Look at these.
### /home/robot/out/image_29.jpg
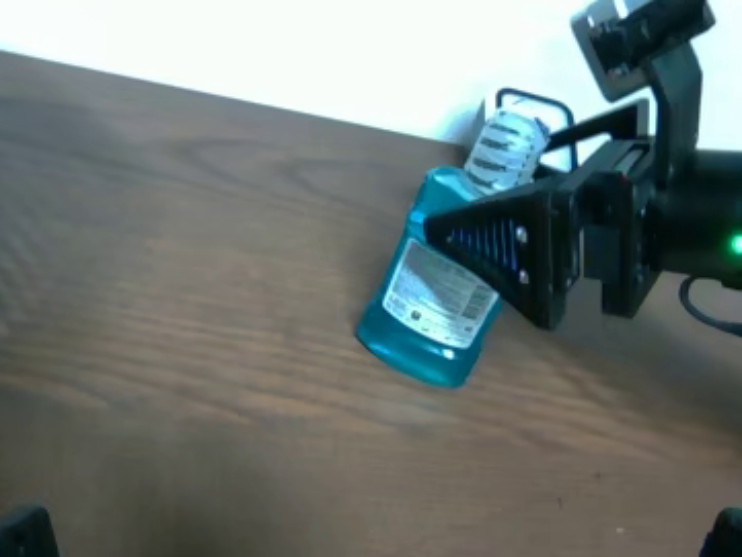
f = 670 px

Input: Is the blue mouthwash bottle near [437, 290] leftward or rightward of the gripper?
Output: Right.
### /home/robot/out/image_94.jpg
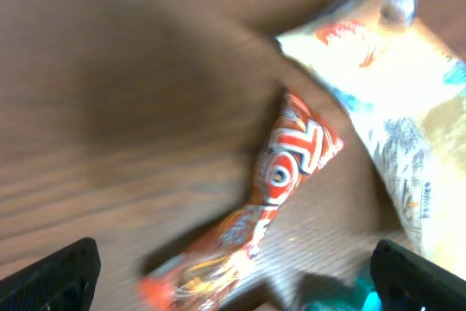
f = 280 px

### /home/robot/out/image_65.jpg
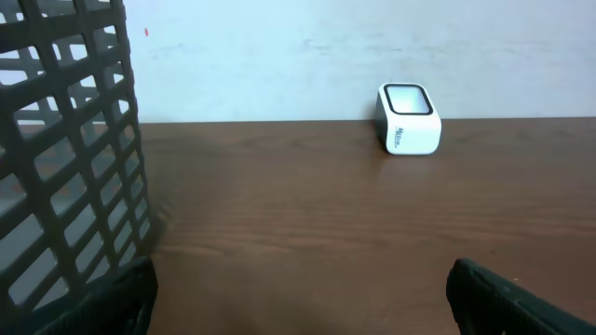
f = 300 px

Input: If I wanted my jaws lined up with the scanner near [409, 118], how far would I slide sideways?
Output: Right 17.5 cm.
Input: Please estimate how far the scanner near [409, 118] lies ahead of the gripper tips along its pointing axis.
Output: Approximately 39.9 cm.
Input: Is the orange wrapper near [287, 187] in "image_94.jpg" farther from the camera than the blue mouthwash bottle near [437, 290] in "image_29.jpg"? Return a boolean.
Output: False
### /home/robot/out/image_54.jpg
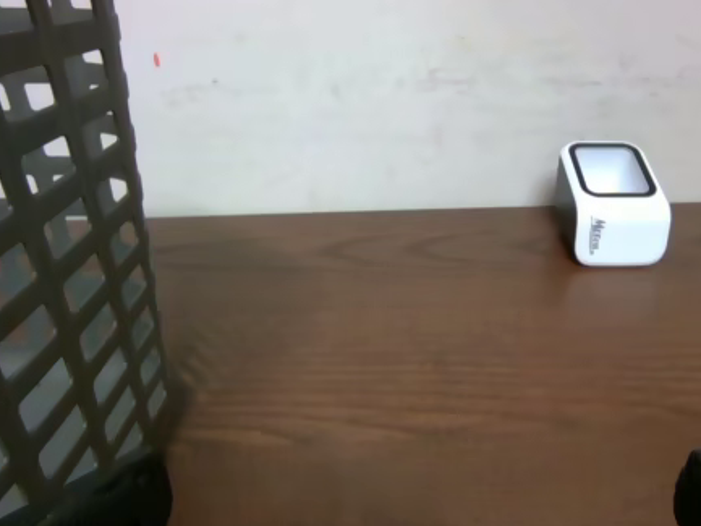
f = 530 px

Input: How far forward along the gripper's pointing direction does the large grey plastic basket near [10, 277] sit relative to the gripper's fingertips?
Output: Approximately 8.0 cm.
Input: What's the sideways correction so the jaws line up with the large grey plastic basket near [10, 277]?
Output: Left 13.0 cm.
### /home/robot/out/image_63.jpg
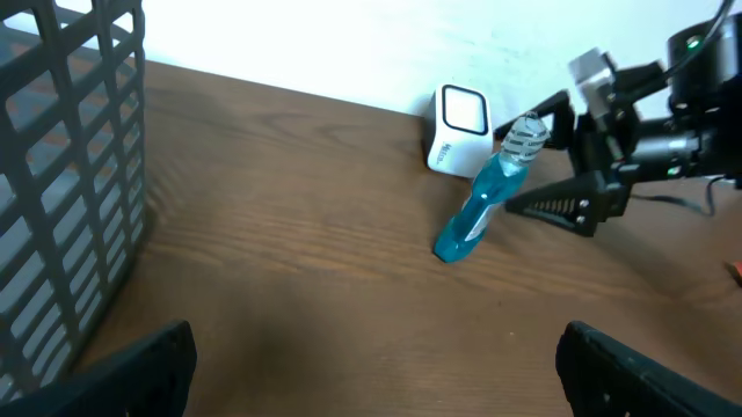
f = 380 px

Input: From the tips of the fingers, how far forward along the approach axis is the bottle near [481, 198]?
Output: Approximately 26.1 cm.
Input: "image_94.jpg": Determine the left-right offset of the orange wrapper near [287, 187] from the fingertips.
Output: Right 3.4 cm.
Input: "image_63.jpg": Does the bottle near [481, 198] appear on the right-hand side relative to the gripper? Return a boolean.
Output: True
